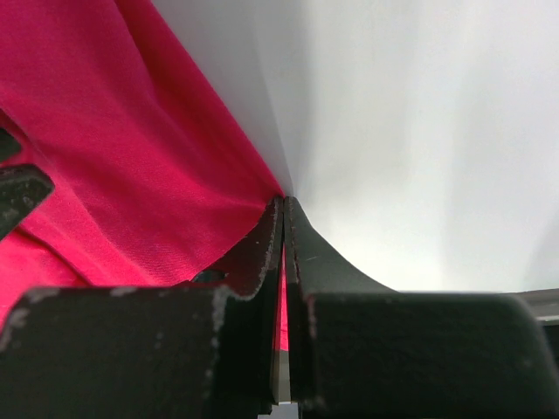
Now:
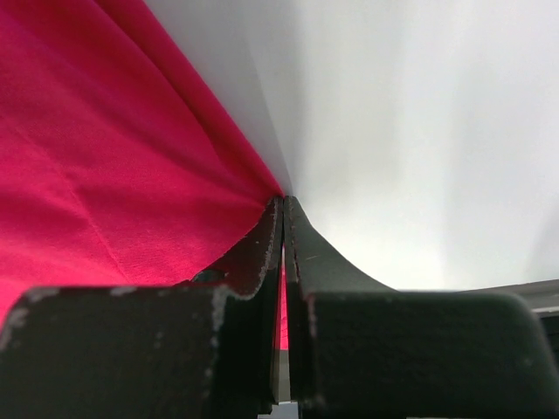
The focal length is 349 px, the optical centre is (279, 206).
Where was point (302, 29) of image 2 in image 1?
[311, 30]
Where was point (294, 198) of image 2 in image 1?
[295, 199]
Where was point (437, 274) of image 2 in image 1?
[436, 279]
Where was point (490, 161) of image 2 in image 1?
[494, 168]
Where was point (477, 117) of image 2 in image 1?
[482, 123]
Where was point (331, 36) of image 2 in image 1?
[340, 38]
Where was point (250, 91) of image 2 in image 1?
[256, 90]
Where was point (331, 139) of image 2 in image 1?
[336, 141]
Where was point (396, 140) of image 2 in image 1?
[401, 145]
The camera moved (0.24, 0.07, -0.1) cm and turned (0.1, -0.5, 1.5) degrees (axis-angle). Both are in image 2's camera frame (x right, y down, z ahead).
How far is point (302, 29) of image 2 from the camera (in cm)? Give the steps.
Match in image 1: (311, 30)
Lens distortion: small
Corrected for the turn = (311, 30) rotated by (-0.1, 0.5, -1.5) degrees = (309, 30)
Disparity in x = 309 − 302 = 7 px, too small to triangulate
Depth by eye ≈ 11.8 cm
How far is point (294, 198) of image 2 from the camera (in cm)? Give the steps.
Match in image 1: (295, 199)
Lens distortion: small
Corrected for the turn = (295, 199) rotated by (-0.1, 0.5, -1.5) degrees = (298, 199)
Disparity in x = 298 − 294 = 4 px, too small to triangulate
Depth by eye ≈ 15.2 cm
